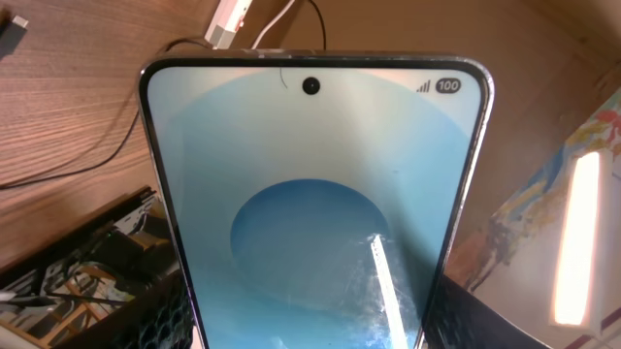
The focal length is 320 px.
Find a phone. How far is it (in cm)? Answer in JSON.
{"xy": [315, 145], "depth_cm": 6.9}
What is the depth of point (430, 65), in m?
0.061
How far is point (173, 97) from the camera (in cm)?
6.5
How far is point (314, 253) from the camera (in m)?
0.082
